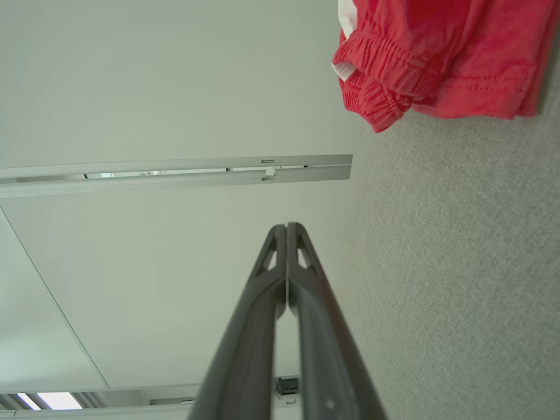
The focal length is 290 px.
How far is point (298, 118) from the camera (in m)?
0.722
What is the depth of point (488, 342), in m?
0.165
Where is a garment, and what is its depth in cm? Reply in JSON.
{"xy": [441, 57], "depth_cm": 13.6}
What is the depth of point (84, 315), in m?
1.058
